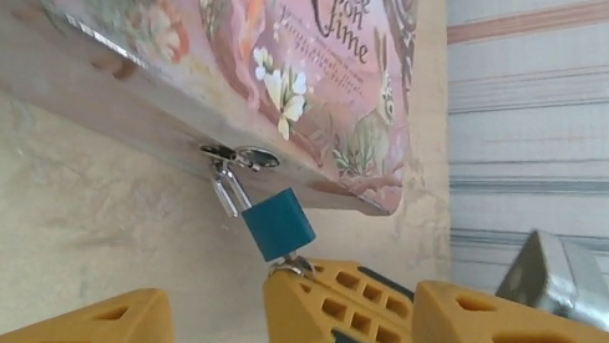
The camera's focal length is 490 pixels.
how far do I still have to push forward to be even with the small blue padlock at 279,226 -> 9.6 centimeters
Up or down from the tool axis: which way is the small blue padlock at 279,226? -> down
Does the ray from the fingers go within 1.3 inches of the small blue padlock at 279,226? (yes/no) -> no
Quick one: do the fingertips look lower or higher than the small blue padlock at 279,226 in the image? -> lower
